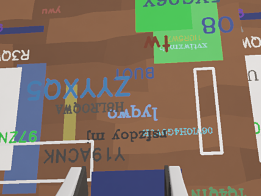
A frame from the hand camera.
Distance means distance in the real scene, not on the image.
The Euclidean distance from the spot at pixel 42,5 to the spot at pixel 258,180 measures 0.265 m.
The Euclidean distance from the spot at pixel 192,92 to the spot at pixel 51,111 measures 0.130 m.
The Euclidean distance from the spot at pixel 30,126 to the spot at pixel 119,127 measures 0.082 m.
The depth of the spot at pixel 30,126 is 0.311 m.
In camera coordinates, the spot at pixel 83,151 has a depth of 0.299 m.
